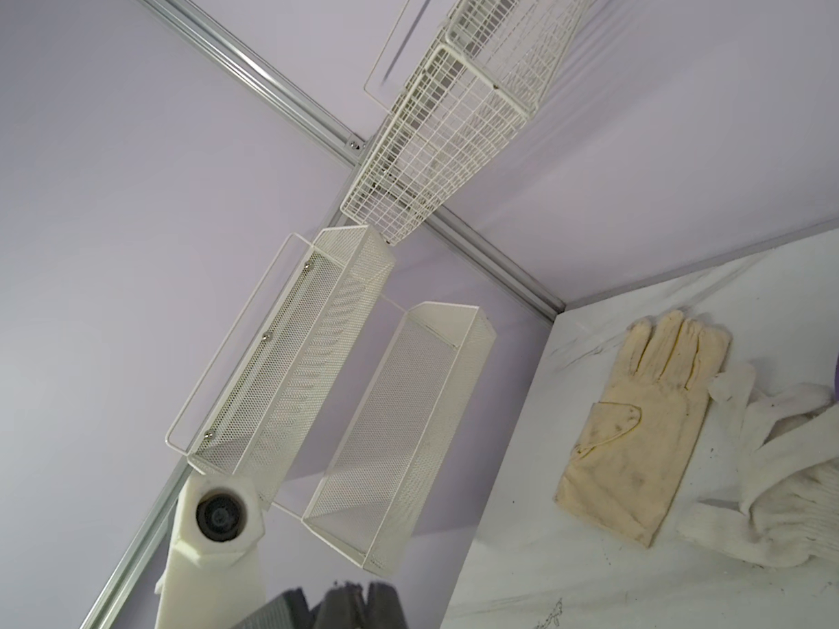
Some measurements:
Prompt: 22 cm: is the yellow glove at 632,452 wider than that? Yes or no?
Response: no

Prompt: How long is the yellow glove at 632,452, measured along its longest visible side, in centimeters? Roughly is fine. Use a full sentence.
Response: The span of the yellow glove at 632,452 along its longest direction is 23 cm.

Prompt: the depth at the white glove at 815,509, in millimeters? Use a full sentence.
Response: The range from the camera to the white glove at 815,509 is 332 mm.

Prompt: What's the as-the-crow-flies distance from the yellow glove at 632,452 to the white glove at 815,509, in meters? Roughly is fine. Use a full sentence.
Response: Taking depth into account, the yellow glove at 632,452 and the white glove at 815,509 are 0.17 m apart.

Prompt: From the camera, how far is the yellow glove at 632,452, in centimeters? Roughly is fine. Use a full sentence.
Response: The distance from the camera to the yellow glove at 632,452 is 50 cm.

